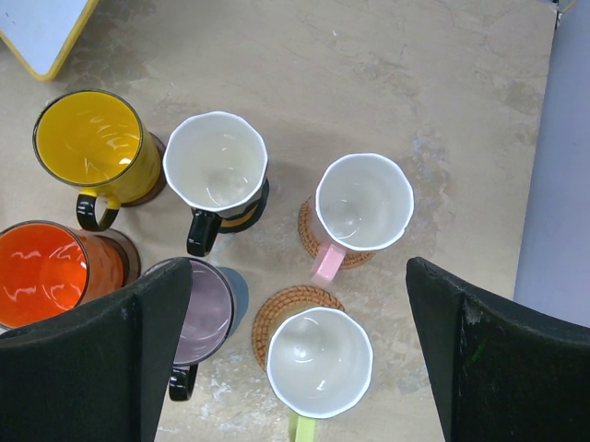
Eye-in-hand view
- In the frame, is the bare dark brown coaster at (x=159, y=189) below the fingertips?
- no
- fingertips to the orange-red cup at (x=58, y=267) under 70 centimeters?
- yes
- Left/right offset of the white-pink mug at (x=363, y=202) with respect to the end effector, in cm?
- right 6.6 centimeters
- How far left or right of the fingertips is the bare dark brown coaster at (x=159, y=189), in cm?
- left 15.4 centimeters
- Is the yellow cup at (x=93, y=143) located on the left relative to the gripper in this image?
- yes
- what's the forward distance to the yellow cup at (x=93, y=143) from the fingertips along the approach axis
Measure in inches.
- 8.7 inches
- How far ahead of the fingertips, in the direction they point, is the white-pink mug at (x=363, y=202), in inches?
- 6.8 inches
